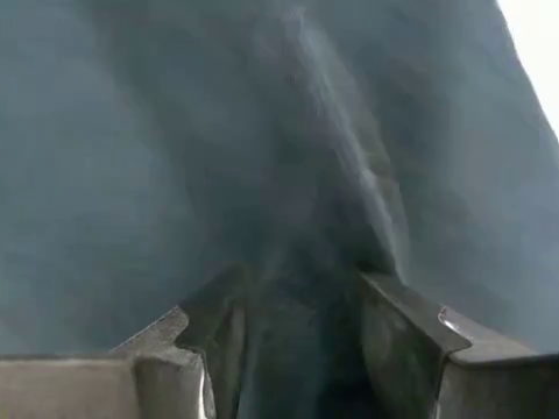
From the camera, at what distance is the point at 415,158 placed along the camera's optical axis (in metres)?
0.120

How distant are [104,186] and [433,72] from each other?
11.1cm

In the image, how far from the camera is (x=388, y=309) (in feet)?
0.257

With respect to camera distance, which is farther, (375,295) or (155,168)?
(155,168)

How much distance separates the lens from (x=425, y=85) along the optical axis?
0.119m

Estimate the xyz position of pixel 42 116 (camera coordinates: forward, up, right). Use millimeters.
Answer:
(122, 31, -80)

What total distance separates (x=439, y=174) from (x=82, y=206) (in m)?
0.115

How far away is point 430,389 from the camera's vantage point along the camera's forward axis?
0.064m

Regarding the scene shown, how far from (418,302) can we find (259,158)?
63 millimetres

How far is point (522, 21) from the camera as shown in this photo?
187 millimetres

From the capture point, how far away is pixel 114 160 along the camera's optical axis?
12.2cm

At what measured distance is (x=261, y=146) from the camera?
11.7 cm

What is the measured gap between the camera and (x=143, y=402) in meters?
0.037

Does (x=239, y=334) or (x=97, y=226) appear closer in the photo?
(x=239, y=334)

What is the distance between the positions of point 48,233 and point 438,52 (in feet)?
0.449

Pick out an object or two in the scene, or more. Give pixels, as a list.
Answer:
- jeans [297,348]

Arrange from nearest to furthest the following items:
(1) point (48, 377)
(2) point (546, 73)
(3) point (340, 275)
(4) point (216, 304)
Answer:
(1) point (48, 377) < (4) point (216, 304) < (3) point (340, 275) < (2) point (546, 73)

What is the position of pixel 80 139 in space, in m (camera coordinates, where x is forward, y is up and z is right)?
(0.123, 0.024, -0.066)
